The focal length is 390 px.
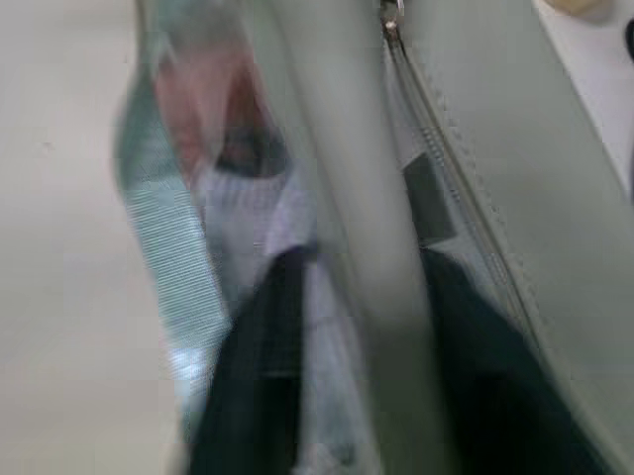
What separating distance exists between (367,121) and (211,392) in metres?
0.054

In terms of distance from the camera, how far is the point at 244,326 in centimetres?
6.8

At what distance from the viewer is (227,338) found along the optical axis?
0.222 ft

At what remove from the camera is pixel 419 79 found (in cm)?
10.1

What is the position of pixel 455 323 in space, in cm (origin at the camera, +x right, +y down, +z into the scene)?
(2.3, 1.4, 6.4)

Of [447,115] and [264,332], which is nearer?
[264,332]

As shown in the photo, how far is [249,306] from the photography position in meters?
0.072

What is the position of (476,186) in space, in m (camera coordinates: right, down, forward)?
(0.041, -0.013, 0.096)

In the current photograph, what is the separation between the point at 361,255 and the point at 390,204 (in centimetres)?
1.1

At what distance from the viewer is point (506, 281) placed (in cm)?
9.4

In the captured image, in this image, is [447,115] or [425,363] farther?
[447,115]

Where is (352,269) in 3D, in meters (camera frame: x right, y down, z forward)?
(0.007, 0.006, 0.072)

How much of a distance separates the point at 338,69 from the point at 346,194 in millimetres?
24

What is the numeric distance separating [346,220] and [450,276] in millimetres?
21

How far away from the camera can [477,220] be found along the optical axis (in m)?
0.096

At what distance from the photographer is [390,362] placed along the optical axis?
6.8 centimetres

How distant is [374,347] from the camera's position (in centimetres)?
6.8

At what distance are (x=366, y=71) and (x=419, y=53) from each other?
0.037 meters

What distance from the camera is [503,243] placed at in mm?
95

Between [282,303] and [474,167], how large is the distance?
60 mm
